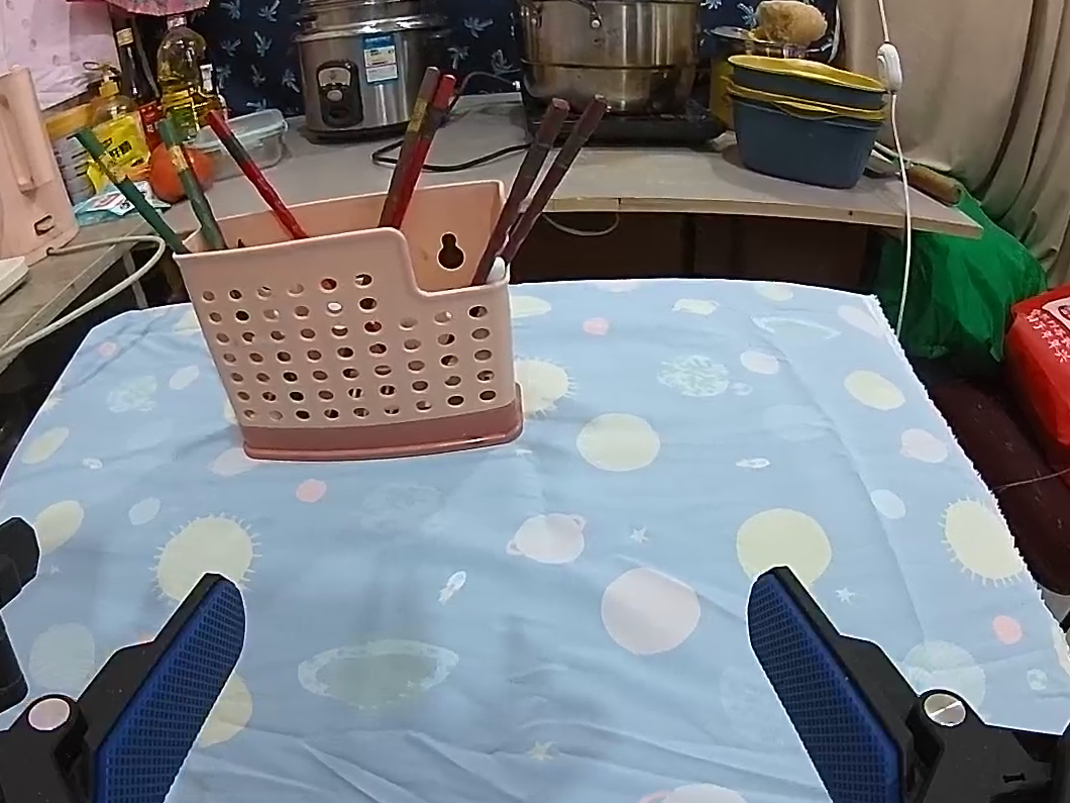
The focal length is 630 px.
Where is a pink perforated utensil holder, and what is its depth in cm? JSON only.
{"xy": [350, 340], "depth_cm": 33.7}
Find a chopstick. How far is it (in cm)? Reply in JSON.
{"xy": [557, 107], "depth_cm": 23.3}
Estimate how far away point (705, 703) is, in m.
0.238
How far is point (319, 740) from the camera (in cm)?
23.8
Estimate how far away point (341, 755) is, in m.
0.232
